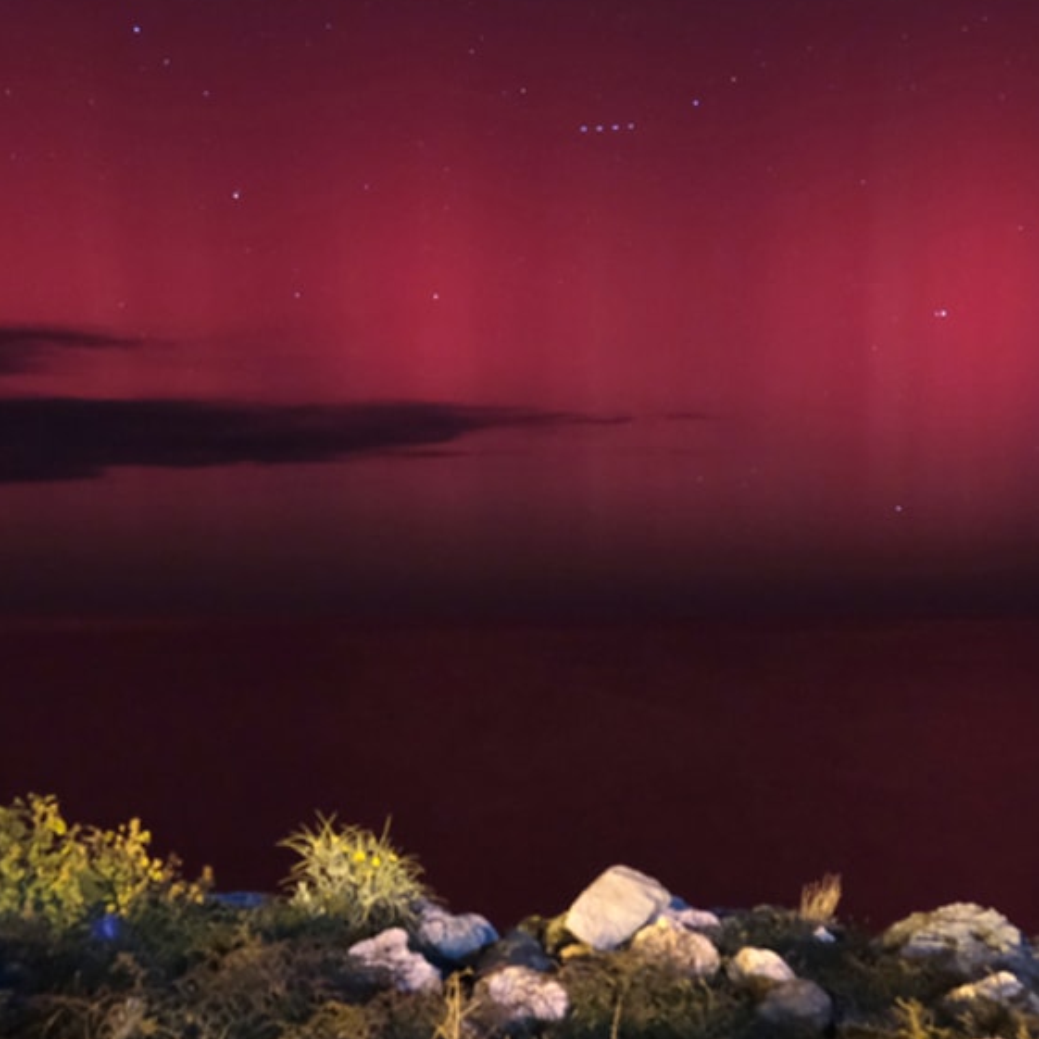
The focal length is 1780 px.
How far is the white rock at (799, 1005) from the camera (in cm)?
758.2
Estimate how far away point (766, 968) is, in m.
7.94
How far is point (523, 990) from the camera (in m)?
7.32
